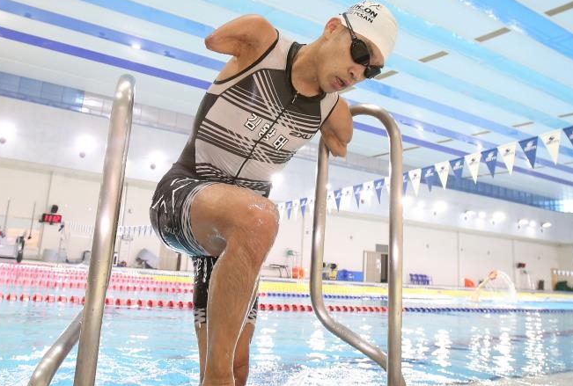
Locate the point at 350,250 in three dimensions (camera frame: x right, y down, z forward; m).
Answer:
(2.93, 2.57, 21.38)

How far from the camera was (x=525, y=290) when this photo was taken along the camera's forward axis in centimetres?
2508

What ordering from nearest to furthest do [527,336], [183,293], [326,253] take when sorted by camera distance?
[527,336] → [183,293] → [326,253]

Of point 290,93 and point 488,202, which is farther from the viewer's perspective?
point 488,202

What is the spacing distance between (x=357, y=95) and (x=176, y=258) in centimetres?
933

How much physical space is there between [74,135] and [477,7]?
12897mm

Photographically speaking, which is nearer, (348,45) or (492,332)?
(348,45)

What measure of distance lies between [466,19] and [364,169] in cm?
1234

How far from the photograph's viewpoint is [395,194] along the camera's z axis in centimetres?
171

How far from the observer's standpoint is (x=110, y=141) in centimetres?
107

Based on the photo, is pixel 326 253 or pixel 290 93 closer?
pixel 290 93

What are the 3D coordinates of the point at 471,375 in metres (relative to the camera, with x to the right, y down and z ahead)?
(1.04, 1.02, 2.65)

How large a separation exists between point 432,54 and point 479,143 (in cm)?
794

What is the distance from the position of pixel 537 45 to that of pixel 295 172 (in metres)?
10.8

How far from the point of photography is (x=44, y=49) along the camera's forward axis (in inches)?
499

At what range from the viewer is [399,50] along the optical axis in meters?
10.6

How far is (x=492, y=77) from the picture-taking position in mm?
11477

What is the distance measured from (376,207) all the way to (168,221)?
1983 cm

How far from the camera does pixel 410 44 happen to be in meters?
10.3

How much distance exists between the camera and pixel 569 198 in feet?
88.7

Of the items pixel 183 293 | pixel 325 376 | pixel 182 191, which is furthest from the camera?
pixel 183 293

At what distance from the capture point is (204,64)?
12541 mm

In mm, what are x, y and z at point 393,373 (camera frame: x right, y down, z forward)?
(335, 559, 1480)
